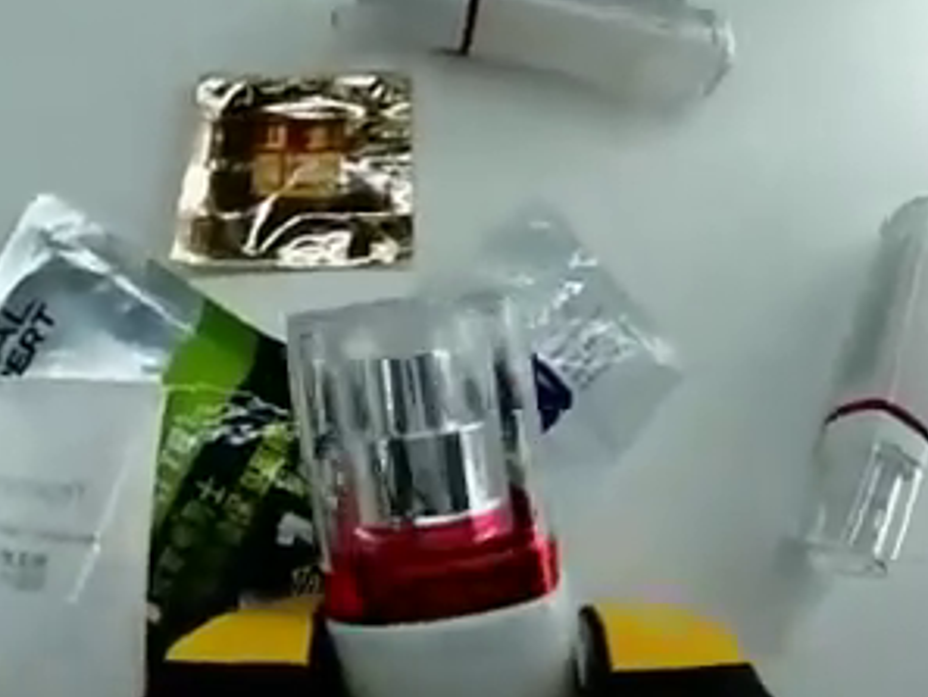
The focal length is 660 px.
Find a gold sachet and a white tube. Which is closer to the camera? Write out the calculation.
Gold sachet: pixel (301, 167), depth ≈ 17.8 cm
White tube: pixel (45, 514), depth ≈ 12.6 cm
Comparison: 12.6 < 17.8
Closer: white tube
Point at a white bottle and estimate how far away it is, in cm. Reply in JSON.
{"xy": [432, 498], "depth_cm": 9.2}
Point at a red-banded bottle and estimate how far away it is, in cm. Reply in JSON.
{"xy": [882, 386], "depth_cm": 15.4}
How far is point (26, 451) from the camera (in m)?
0.133
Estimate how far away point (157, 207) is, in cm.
16.9
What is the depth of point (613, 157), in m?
0.195
